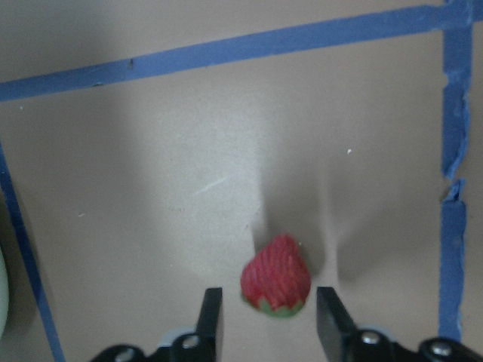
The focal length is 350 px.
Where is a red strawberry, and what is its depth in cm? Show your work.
Pixel: (275, 278)
Edges: (256, 255), (304, 303)
Size in pixels = √((304 - 256)² + (303 - 255)²) = 68 px
True size ≈ 3.1 cm
Distance = focal length · true size / size in pixels = 350 · 3.1 / 68 = 16.0 cm
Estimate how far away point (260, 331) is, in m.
0.186
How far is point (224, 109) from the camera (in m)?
0.160
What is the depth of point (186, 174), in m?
0.174
